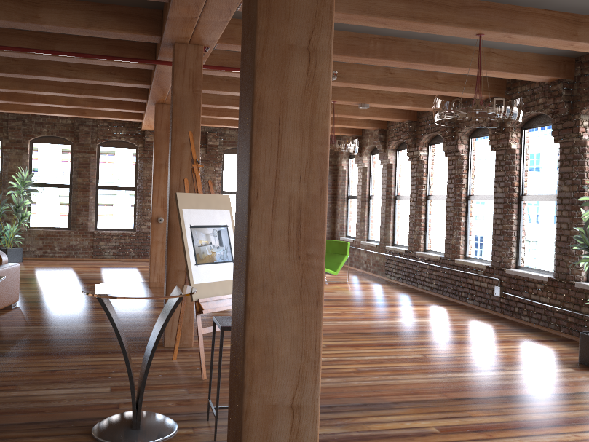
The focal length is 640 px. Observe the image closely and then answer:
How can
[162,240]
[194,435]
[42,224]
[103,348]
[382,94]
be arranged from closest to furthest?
[194,435], [103,348], [382,94], [162,240], [42,224]

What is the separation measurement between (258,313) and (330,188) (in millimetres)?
14428

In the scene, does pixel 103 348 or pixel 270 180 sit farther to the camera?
pixel 103 348

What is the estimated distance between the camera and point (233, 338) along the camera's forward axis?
8.21 ft

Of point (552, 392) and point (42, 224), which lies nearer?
point (552, 392)

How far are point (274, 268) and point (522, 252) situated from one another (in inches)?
293

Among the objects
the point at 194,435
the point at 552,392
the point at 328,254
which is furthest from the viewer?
the point at 328,254

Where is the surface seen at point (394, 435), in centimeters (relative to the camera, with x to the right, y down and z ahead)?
(66, 142, 428)

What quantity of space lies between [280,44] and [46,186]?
14.0 meters

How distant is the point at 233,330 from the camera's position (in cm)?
251

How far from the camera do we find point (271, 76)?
2.28m

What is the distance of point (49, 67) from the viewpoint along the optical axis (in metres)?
8.95

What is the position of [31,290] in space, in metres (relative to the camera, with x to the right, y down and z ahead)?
(-4.10, 1.08, 10.19)

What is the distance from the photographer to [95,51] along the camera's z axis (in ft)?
25.3

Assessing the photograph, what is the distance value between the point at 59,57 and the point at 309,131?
6.22 meters

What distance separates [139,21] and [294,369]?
5.02 m

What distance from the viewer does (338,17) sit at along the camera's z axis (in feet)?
18.1

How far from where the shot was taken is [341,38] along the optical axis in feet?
22.7

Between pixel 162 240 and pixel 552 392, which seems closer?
pixel 552 392

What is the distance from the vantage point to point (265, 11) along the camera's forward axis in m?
2.27

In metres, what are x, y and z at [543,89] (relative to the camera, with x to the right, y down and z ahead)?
(3.23, -1.71, 8.26)

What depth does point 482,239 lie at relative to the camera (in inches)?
395

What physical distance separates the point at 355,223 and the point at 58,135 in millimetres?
7220
